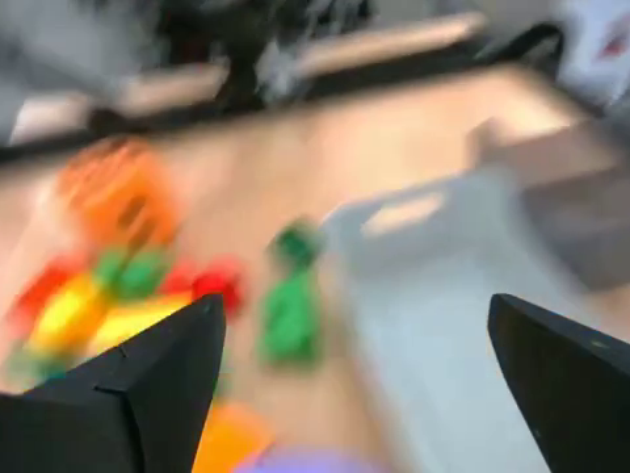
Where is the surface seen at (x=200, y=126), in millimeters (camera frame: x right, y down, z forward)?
(-150, -143, 554)

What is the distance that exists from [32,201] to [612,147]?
0.610 m

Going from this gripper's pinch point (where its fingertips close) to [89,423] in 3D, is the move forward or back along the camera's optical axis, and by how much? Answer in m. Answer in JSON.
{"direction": "back", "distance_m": 0.056}

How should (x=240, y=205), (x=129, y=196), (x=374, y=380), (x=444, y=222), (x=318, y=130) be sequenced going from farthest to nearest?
1. (x=318, y=130)
2. (x=240, y=205)
3. (x=129, y=196)
4. (x=444, y=222)
5. (x=374, y=380)

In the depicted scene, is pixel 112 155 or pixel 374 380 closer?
pixel 374 380

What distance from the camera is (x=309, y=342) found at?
286 mm

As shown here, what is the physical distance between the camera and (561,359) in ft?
0.254

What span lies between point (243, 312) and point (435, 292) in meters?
0.153

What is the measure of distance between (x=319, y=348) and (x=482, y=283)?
5.37 inches

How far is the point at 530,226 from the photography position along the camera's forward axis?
0.290 metres

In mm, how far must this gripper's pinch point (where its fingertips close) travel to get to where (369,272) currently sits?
226

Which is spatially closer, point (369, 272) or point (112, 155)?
point (369, 272)

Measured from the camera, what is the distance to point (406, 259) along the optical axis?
13.44 inches

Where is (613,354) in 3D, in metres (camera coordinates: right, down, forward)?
(0.050, 0.020, 0.070)

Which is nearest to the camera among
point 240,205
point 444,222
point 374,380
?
point 374,380

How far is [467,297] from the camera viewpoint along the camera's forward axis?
1.052ft

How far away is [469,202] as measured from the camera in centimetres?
31.2

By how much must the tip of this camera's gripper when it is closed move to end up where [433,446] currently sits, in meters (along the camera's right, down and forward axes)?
(0.061, 0.109, 0.146)

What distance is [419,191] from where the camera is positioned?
30.0cm

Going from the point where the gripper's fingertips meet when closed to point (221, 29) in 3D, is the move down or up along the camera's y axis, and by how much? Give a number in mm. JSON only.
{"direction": "up", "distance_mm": 187}

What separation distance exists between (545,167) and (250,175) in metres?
0.293

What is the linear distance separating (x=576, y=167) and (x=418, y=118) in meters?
0.184

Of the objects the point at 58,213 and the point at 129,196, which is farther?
the point at 58,213

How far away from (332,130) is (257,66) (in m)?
0.124

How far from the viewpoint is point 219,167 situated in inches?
19.10

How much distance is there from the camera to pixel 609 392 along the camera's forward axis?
0.218ft

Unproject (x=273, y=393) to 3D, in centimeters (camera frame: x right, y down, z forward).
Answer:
(-2.8, 10.8, 29.1)
